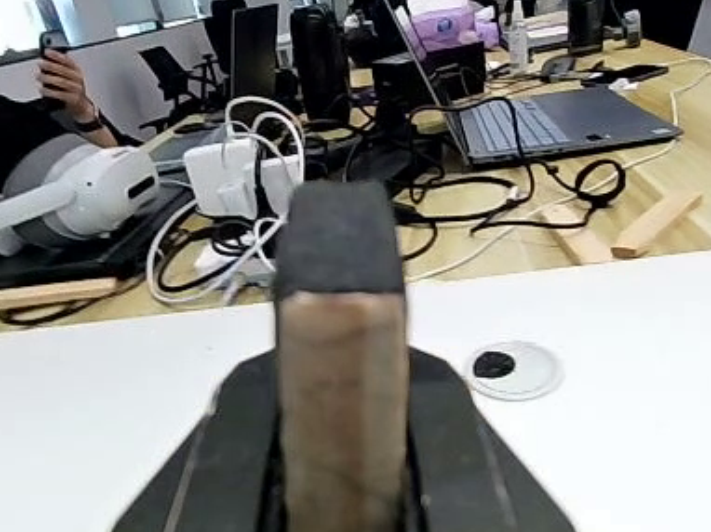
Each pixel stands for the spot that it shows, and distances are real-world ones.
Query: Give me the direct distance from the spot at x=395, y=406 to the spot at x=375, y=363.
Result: Close to 0.6 centimeters.
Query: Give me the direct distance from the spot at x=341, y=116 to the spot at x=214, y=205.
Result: Close to 60.8 centimeters.
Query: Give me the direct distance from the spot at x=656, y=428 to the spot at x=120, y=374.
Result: Close to 35.8 centimeters.
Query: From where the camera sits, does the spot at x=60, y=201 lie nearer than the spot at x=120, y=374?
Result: No
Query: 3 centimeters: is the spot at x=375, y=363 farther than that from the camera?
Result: Yes
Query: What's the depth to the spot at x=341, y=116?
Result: Maybe 117.2 centimeters.
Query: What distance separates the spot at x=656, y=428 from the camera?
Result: Roughly 28.5 centimeters.
